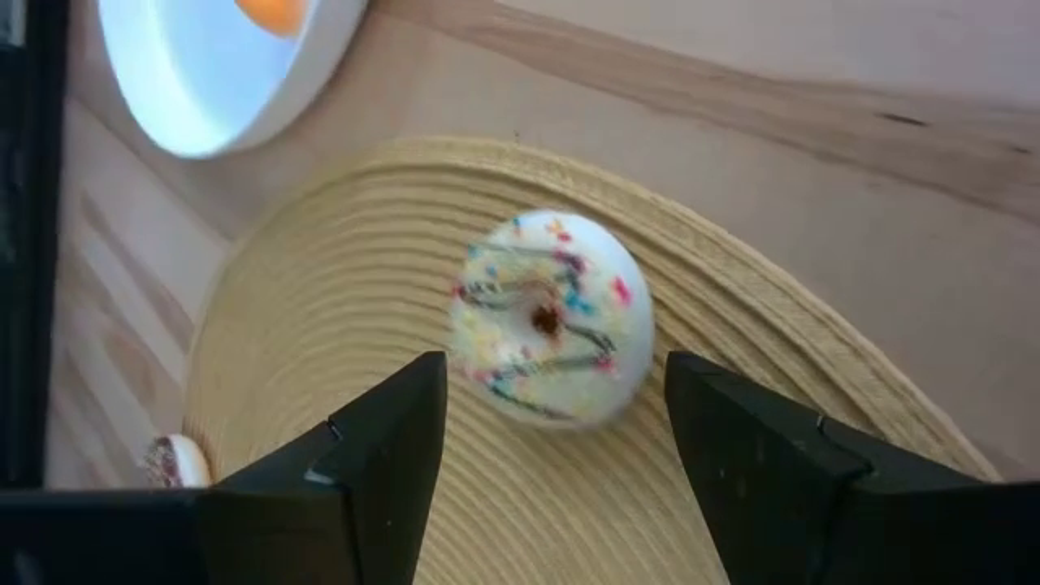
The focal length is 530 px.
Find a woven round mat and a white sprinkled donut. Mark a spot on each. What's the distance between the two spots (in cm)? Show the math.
Woven round mat: pixel (780, 346), depth ≈ 10.4 cm
White sprinkled donut: pixel (553, 340), depth ≈ 11.3 cm
Gap in the image plane ≈ 4.4 cm
Depth gap = 11.3 - 10.4 = 0.9 cm
Straight-line distance = sqrt(gap in the image plane^2 + depth gap^2) = sqrt(4.4^2 + 0.9^2) = 4.5 cm
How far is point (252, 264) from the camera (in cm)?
22.4
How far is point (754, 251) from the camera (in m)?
0.11
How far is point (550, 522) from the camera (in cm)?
14.0
